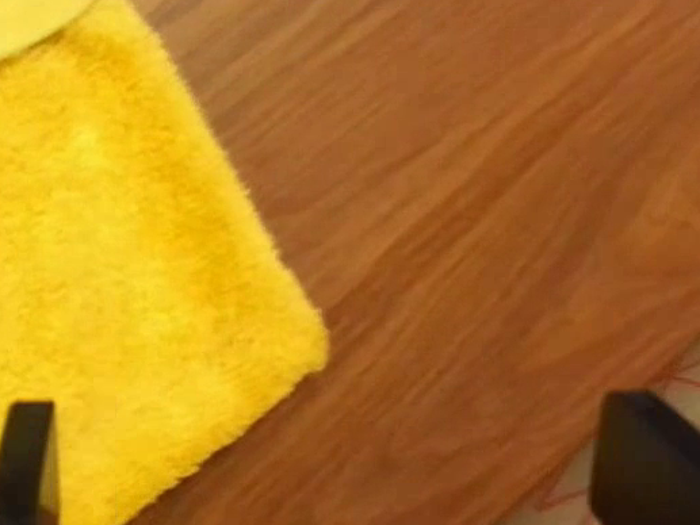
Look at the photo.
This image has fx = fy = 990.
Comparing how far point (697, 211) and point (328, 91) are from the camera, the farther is point (697, 211).
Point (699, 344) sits 37.0 centimeters from the camera.
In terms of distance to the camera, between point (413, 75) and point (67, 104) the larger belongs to point (413, 75).
